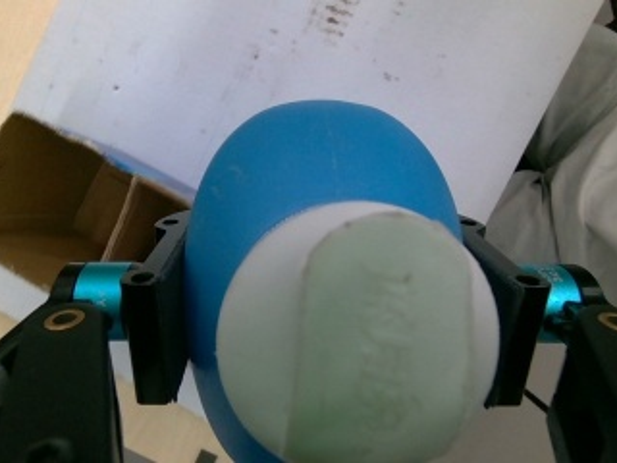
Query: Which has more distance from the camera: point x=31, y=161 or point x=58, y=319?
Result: That's point x=31, y=161.
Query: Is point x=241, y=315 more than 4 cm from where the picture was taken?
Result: Yes
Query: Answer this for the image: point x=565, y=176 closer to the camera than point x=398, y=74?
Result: No
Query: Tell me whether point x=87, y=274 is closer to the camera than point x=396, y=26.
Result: Yes
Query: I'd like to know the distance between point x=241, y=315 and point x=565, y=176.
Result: Around 62.3 cm.
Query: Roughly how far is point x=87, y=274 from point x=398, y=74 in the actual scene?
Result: They're about 41.8 cm apart.
